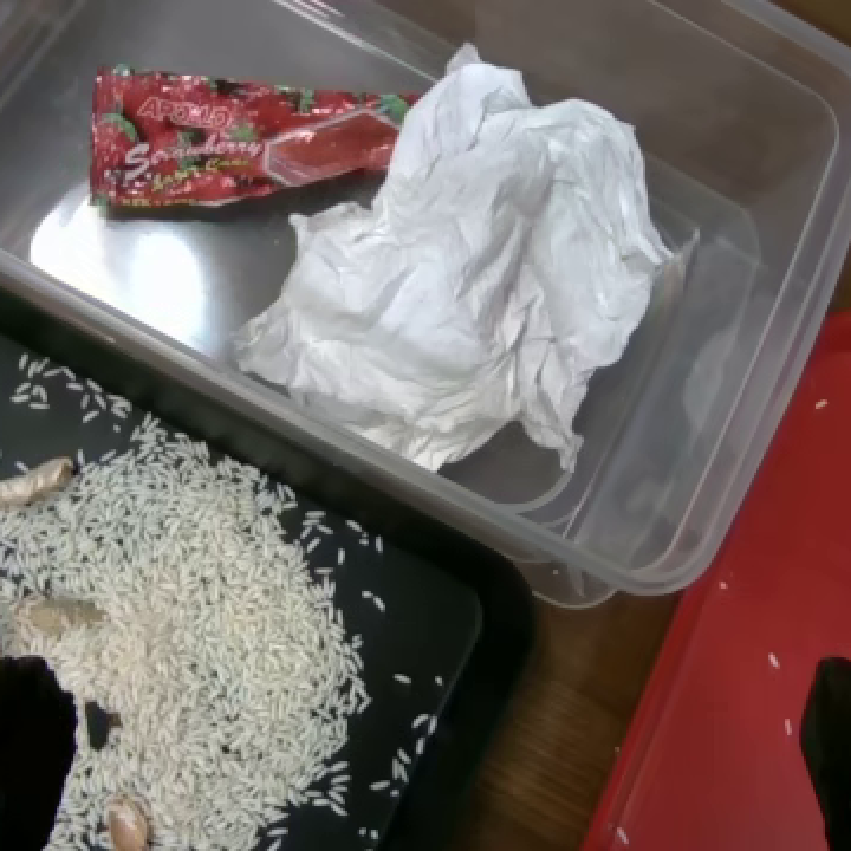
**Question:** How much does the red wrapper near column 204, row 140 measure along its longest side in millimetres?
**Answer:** 114

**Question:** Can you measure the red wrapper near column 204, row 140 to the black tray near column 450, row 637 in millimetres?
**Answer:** 215

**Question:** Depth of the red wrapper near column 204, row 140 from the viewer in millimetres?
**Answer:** 301

